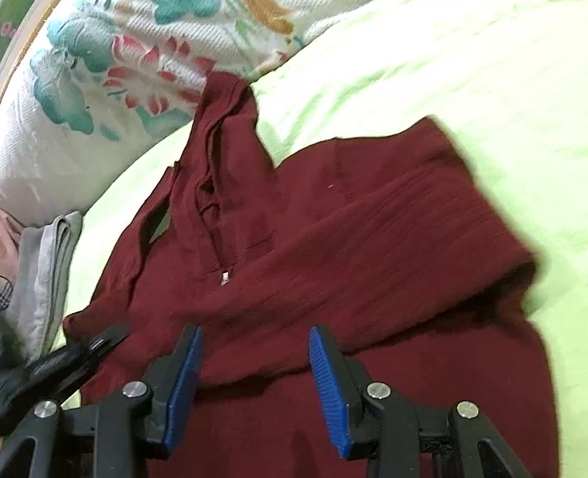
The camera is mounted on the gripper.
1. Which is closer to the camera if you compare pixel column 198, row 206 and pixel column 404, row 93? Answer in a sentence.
Depth-wise, of pixel column 198, row 206 and pixel column 404, row 93, the nearer is pixel column 404, row 93.
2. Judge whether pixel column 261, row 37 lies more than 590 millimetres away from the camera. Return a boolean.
False
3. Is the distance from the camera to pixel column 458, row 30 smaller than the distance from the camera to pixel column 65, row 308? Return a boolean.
True
